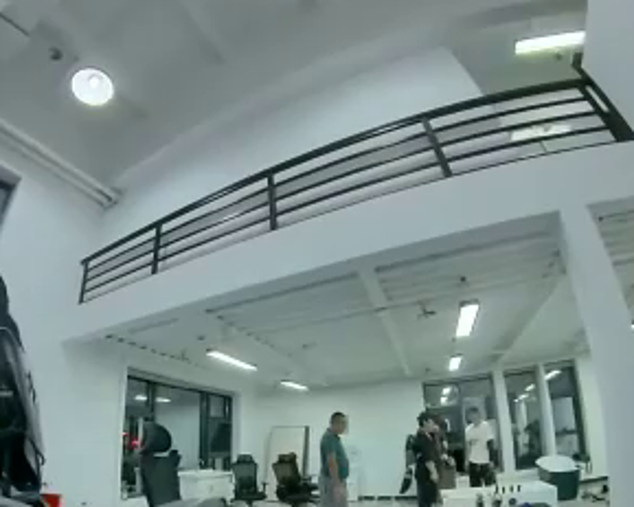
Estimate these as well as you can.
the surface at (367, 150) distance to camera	10.2 ft
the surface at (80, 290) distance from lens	13.0 ft
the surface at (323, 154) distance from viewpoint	10.7 ft
